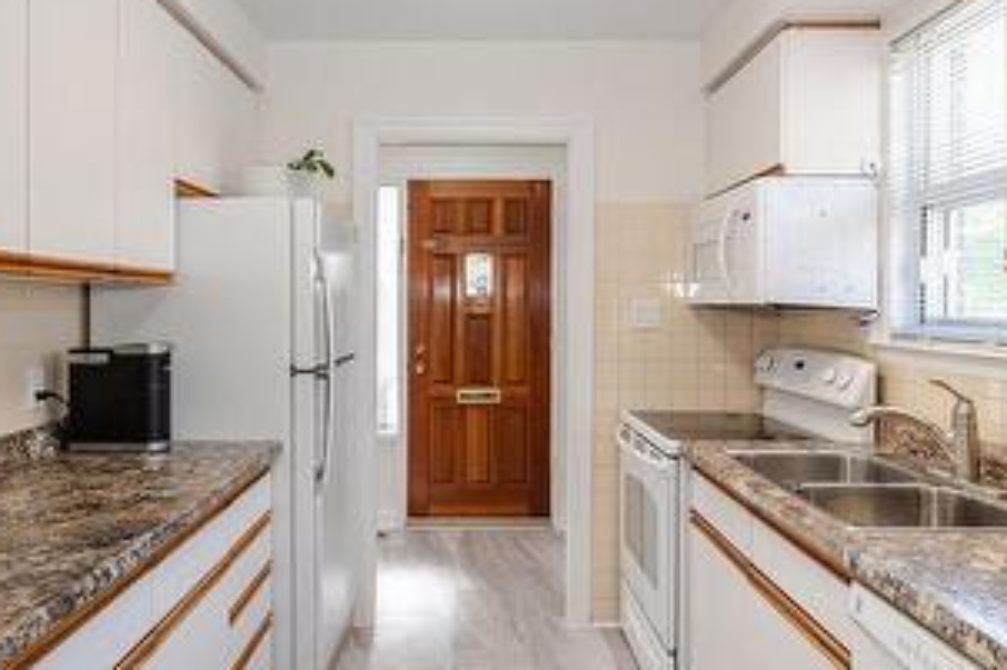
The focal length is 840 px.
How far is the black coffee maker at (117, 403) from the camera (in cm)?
235.0
